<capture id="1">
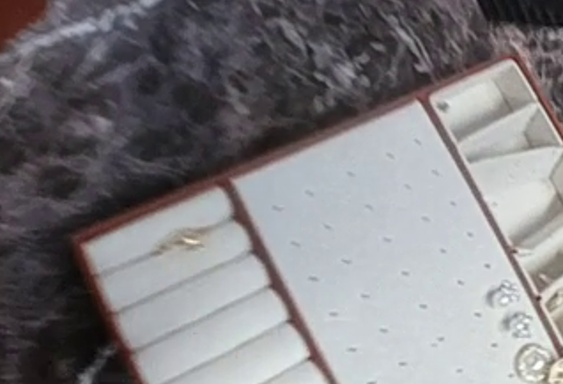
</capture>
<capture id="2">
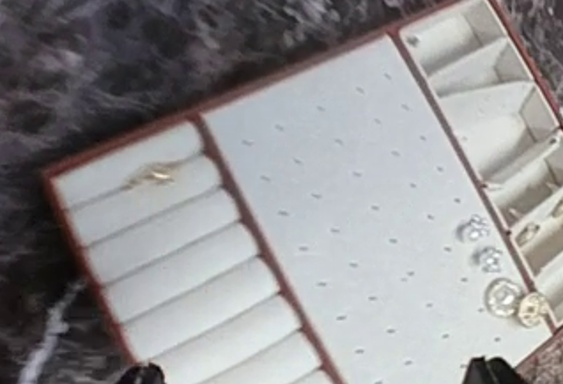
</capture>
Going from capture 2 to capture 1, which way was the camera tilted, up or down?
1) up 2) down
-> 1)
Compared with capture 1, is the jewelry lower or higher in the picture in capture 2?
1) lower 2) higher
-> 2)
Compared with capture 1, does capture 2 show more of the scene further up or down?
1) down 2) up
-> 1)
